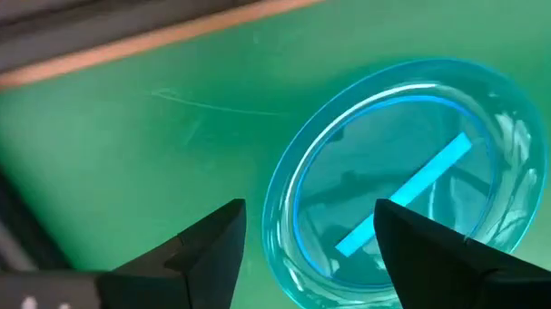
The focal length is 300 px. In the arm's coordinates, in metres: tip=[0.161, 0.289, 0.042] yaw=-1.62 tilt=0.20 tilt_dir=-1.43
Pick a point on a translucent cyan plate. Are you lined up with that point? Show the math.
Translucent cyan plate: pixel (424, 140)
Going straight down, the gripper lands at: (290, 181)
Offset right in the picture: about 0.070 m
Offset up in the picture: about 0.017 m
Picture right, in the arm's axes = (cos(yaw), sin(yaw)) = (cos(-1.62), sin(-1.62)) = (-0.049, -0.999)
Picture up, in the arm's axes = (-sin(yaw), cos(yaw)) = (0.999, -0.049)
Move = offset right * picture right + offset up * picture up = 0.070 * (-0.049, -0.999) + 0.017 * (0.999, -0.049) = (0.014, -0.071) m
Target = tip + move = (0.161, 0.289) + (0.014, -0.071) = (0.175, 0.218) m
Length of the move = sqrt(0.014^2 + (-0.071)^2) = 0.072 m
Lined up (within 0.02 m)? 0.072 >= 0.02, so no
